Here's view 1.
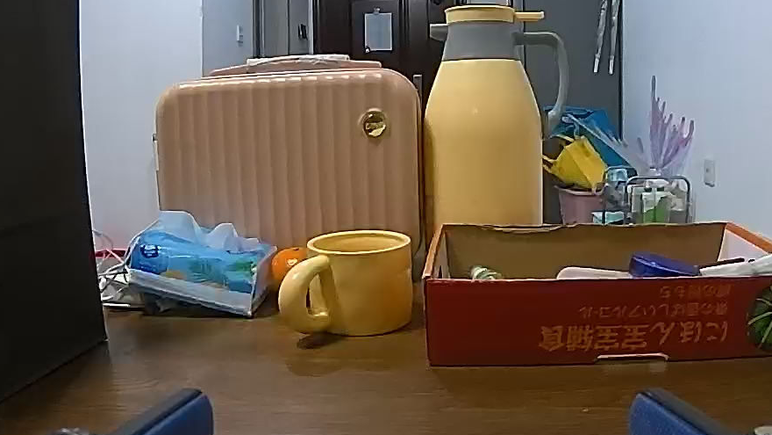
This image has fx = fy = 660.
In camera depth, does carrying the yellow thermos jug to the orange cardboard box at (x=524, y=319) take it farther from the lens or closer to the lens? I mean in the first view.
closer
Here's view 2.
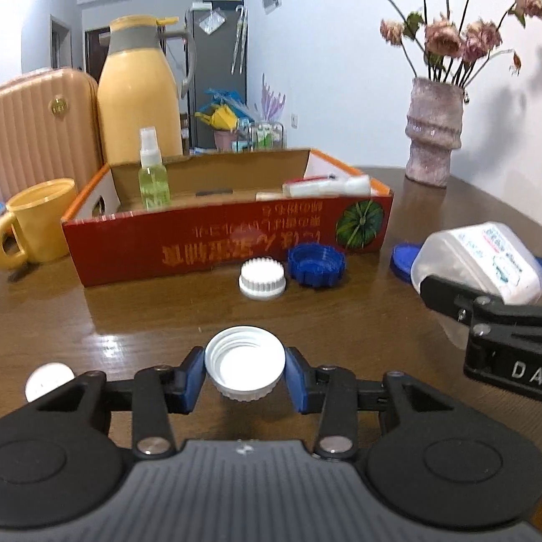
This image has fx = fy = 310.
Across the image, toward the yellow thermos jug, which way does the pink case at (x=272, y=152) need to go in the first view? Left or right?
right
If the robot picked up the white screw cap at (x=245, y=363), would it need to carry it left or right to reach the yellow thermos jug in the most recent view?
left
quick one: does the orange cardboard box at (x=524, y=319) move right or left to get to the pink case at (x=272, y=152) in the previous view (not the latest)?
left
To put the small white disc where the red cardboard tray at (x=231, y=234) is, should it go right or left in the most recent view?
right
